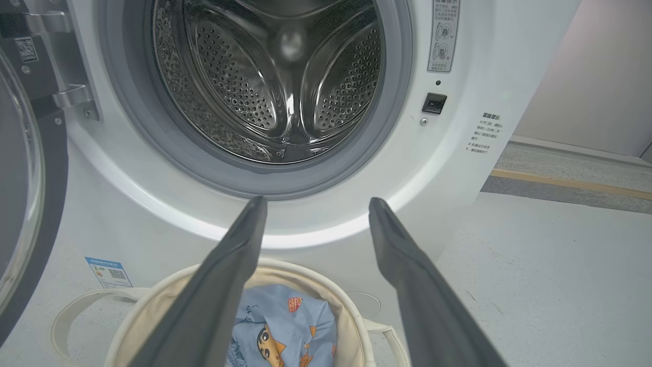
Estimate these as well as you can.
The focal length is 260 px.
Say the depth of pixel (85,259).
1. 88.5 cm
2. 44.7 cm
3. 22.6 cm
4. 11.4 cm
2
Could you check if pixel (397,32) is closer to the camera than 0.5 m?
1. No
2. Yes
2
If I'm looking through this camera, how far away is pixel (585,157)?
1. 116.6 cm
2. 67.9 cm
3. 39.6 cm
1
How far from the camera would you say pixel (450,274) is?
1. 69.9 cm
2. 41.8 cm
1
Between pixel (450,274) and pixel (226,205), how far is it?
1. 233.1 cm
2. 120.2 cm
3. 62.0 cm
3
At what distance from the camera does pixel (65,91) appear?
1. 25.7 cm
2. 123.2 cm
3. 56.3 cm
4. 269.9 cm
1
